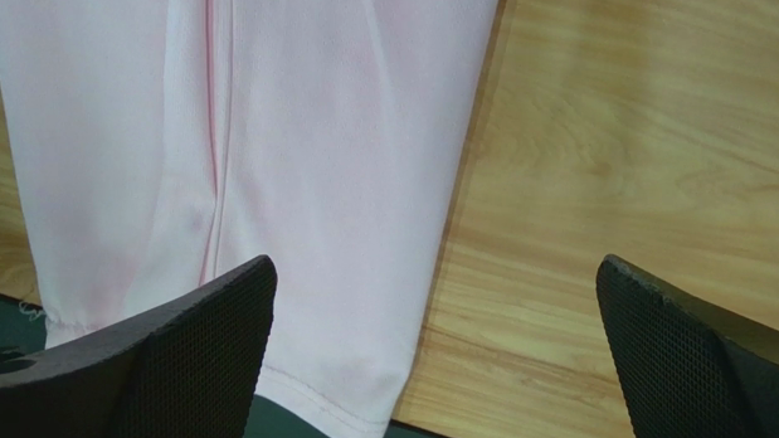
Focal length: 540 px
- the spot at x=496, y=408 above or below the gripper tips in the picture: Below
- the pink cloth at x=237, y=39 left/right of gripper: Left
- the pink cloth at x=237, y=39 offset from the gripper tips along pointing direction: 115 mm
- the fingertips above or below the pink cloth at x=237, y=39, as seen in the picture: Below
